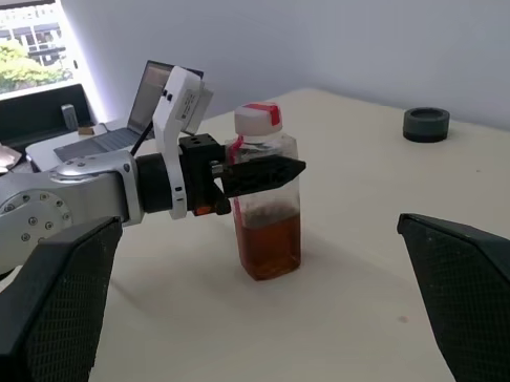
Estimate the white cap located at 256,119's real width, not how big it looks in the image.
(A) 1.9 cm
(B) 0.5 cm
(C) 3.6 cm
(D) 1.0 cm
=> C
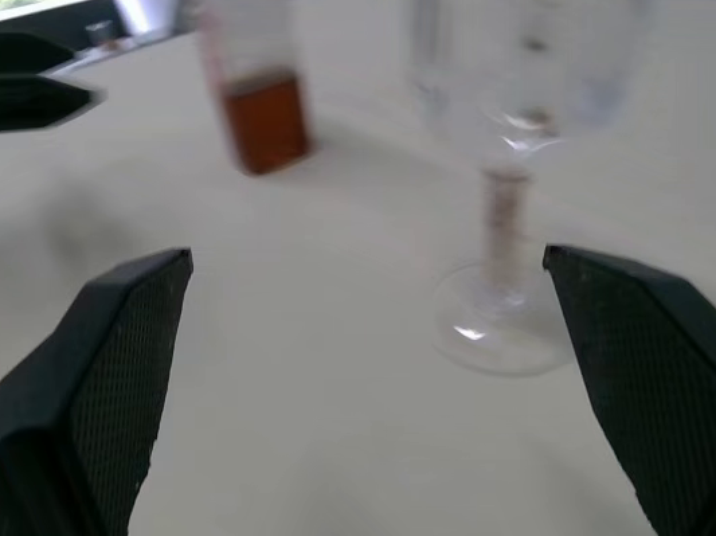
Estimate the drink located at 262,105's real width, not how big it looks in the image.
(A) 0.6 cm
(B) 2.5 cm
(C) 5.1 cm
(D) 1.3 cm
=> C
